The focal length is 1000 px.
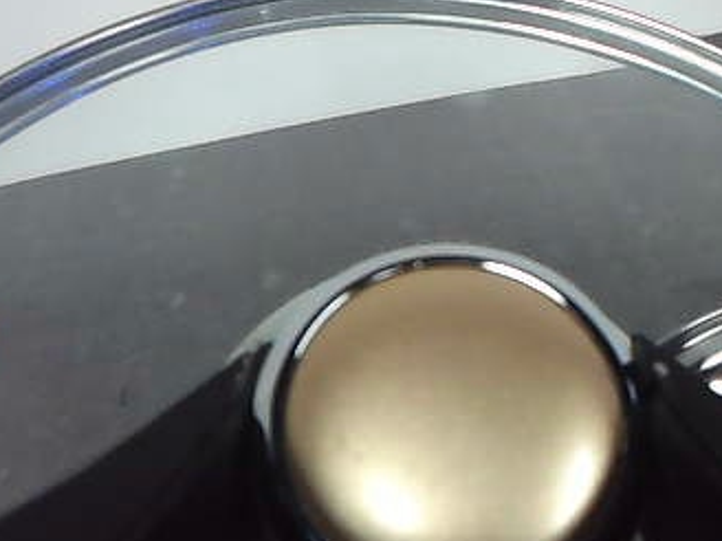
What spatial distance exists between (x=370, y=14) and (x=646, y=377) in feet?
0.381

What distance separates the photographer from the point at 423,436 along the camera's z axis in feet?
0.348

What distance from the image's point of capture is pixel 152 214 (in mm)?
560

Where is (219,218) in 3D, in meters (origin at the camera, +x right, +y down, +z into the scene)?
(-0.085, -0.032, 0.610)

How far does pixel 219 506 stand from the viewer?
4.45 inches

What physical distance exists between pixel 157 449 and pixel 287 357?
0.054 feet

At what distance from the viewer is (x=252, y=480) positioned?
112mm

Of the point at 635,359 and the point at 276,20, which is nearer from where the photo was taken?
the point at 635,359

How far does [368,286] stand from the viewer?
0.378 feet

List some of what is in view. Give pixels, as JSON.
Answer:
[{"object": "glass lid", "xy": [390, 84]}]

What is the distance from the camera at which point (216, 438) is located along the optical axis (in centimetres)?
10.9

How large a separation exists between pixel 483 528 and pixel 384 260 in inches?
1.31

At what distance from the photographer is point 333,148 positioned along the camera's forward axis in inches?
27.63

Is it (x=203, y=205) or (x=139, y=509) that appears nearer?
(x=139, y=509)

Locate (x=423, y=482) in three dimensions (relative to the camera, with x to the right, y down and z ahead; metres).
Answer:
(0.006, 0.021, 0.104)

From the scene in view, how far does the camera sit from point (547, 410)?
106 mm

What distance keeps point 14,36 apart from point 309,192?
30.5cm

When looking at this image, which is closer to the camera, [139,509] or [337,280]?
[139,509]
